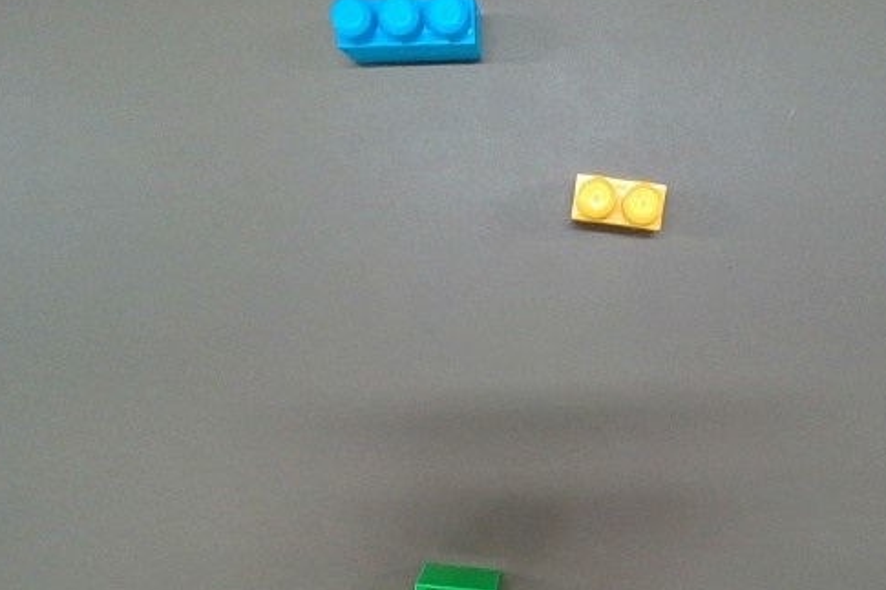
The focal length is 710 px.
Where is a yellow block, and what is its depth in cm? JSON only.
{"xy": [603, 201], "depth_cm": 47.4}
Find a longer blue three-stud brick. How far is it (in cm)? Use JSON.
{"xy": [397, 28], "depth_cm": 46.2}
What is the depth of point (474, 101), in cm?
51.4
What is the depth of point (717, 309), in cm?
53.5
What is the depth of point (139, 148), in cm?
52.9
